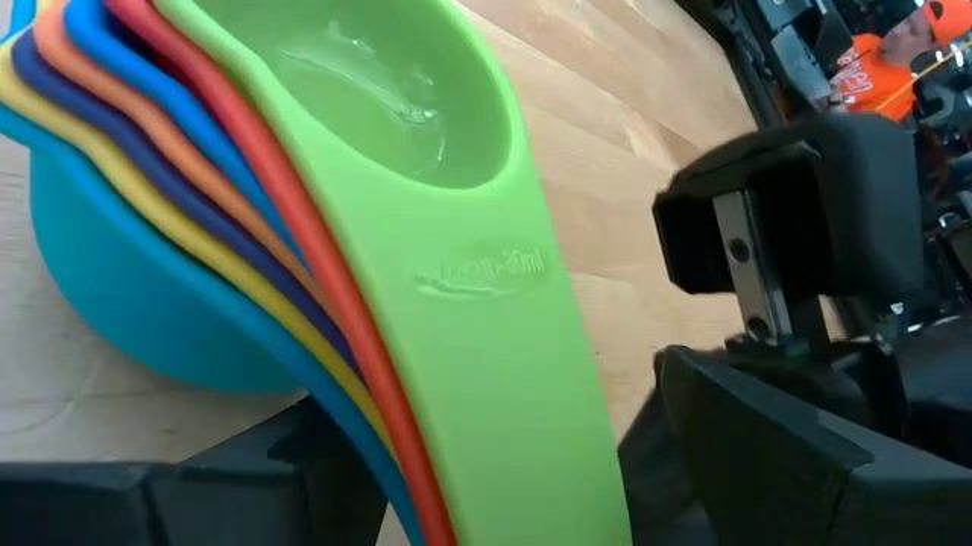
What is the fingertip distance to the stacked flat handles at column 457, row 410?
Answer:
~4.5 centimeters.
